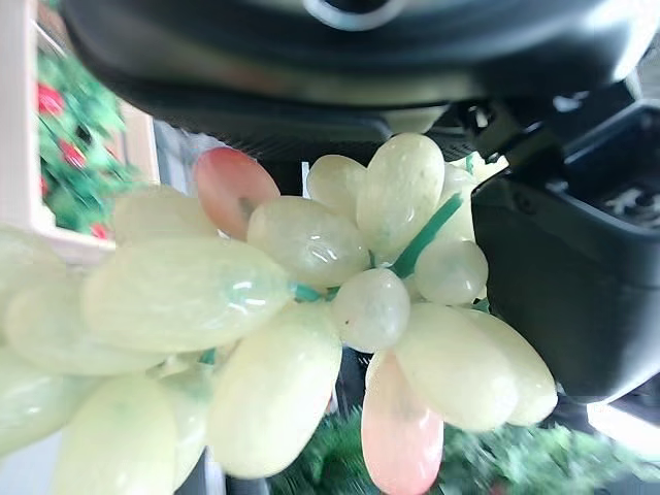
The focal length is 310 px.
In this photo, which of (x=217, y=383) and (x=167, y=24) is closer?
(x=167, y=24)

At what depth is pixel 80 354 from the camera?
2.23 inches

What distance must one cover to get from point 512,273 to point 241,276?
0.06 m

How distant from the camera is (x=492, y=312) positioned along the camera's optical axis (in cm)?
7.8

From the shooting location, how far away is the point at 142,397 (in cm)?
6.0

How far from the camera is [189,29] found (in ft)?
0.14

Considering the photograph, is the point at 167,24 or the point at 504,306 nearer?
the point at 167,24

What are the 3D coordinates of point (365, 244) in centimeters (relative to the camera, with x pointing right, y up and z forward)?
(0.4, 0.3, 7.8)

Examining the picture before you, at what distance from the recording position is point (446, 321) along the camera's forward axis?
7.2 cm

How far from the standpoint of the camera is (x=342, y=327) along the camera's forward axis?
70 millimetres

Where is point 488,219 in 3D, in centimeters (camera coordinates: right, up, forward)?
(3.0, 0.9, 6.8)

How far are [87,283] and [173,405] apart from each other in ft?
0.09

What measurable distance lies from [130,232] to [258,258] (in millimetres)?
27

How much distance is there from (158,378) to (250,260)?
30 mm

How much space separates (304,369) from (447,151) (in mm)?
58

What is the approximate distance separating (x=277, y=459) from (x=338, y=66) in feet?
0.23

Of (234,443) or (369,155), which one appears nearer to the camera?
(234,443)

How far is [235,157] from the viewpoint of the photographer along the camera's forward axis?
7.5 centimetres

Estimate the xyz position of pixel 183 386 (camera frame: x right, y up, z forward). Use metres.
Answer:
(-0.034, -0.026, 0.064)

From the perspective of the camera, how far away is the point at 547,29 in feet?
0.14

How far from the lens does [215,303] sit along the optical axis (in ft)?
0.20
